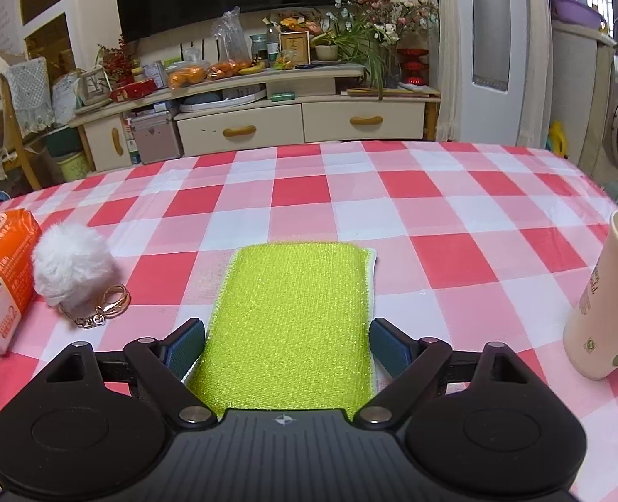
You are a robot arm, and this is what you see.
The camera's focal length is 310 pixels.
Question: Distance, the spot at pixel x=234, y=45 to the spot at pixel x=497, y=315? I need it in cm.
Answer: About 124.5 cm.

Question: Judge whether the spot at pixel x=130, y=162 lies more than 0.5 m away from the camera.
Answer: Yes.

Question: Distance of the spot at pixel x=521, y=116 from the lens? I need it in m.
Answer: About 0.939 m.

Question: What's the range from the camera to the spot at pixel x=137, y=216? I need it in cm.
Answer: About 25.3 cm.

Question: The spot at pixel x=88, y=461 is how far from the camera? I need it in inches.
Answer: About 1.3 in.

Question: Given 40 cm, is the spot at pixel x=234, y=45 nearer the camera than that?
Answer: No.

